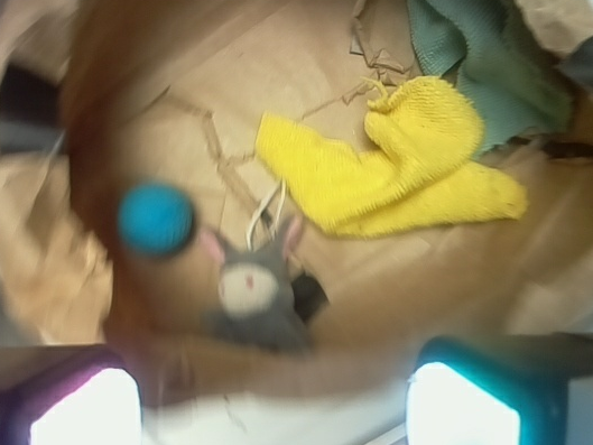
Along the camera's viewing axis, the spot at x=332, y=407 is 0.210 m out.
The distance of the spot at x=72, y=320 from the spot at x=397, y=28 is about 0.213 m.
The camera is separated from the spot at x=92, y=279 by 0.128 m.
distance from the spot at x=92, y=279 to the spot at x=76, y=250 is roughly 0.013 m
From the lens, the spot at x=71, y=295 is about 0.124 m away.
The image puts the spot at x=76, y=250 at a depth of 0.129 m.
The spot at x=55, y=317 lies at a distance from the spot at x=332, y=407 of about 0.157 m.
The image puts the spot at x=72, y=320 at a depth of 0.124 m.
